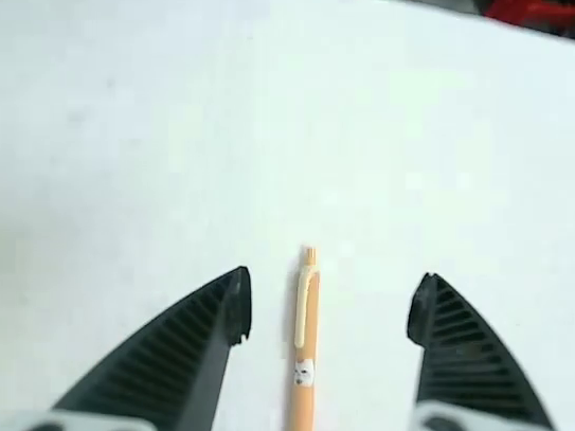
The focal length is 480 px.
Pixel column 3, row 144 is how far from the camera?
257 mm

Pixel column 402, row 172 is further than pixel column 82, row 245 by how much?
83 mm

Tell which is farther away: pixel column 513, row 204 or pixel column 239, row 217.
pixel column 513, row 204

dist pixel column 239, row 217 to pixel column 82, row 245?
89 mm

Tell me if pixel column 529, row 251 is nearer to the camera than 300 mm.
nope

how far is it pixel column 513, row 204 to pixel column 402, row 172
93 mm

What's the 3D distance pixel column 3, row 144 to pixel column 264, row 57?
170 mm

